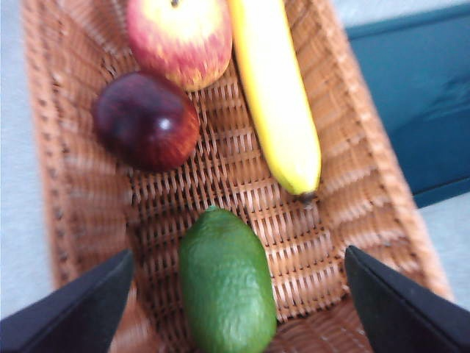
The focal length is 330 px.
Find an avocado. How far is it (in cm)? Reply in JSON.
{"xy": [225, 284], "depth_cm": 17.4}
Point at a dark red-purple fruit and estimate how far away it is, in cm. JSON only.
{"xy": [147, 120], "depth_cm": 19.0}
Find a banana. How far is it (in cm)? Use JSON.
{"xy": [278, 95], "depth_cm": 22.1}
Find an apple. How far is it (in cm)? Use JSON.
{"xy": [179, 36], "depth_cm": 20.2}
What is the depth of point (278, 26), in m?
0.229
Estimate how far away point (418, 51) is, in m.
0.295
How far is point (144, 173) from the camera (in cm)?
23.9
